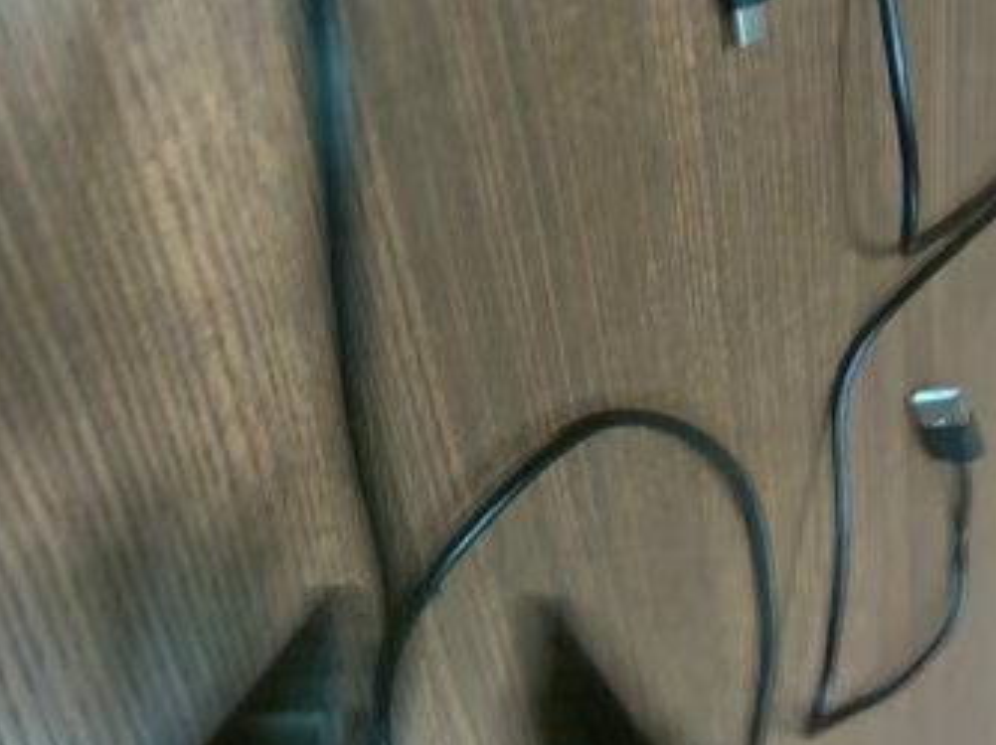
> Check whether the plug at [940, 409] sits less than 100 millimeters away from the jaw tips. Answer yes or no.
No.
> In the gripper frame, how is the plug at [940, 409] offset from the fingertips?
Right by 145 millimeters / down by 82 millimeters / forward by 170 millimeters.
